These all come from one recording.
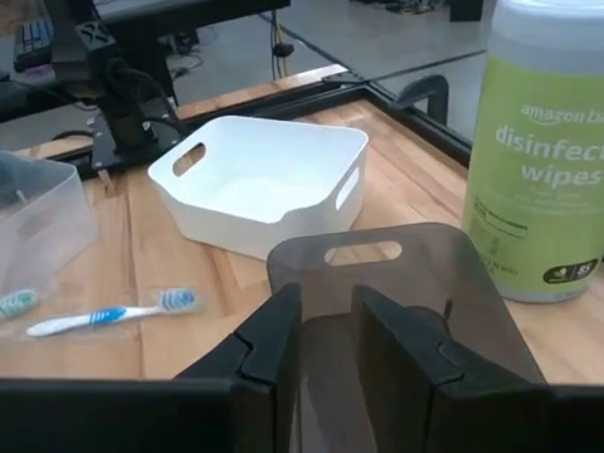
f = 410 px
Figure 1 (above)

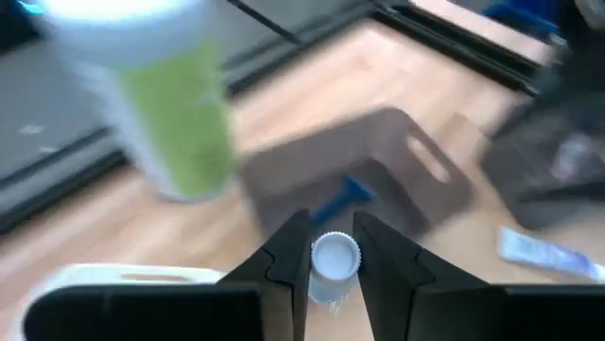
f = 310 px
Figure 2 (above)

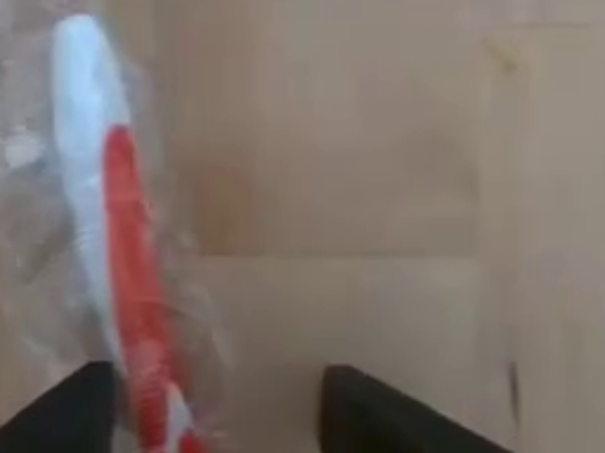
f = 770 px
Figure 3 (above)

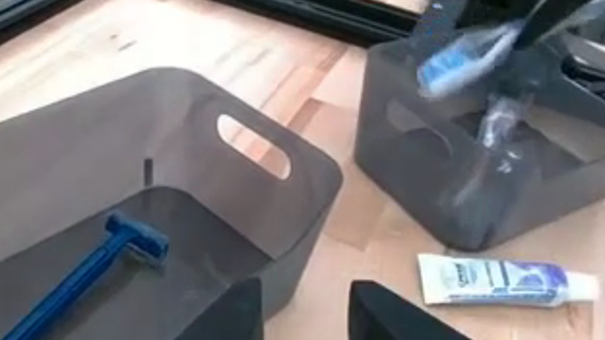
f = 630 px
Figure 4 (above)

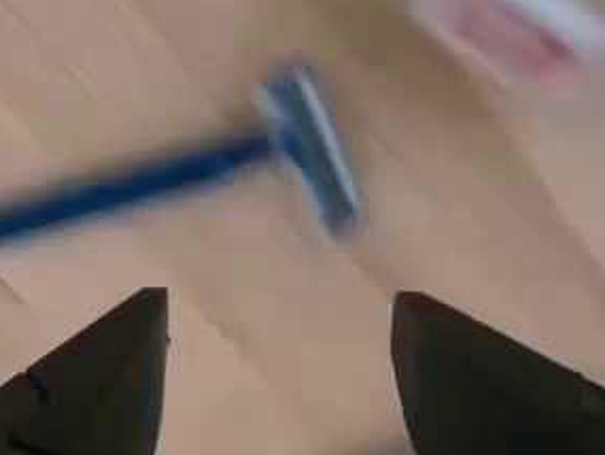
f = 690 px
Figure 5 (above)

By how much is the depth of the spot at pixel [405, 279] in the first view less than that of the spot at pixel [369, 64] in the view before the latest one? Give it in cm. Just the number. 10.1
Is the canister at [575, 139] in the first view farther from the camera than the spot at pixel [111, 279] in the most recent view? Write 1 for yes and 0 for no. 1
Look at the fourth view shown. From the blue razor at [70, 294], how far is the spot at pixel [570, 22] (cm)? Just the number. 31.4
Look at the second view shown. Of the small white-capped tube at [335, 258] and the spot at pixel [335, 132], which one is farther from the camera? spot at pixel [335, 132]
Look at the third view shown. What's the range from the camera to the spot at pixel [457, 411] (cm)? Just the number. 10.4
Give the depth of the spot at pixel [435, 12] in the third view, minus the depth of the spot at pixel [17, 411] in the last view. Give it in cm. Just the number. 3.7
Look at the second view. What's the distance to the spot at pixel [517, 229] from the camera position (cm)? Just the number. 35.3
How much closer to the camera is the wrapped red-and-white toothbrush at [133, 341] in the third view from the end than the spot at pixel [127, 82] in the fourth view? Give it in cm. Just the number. 25.2
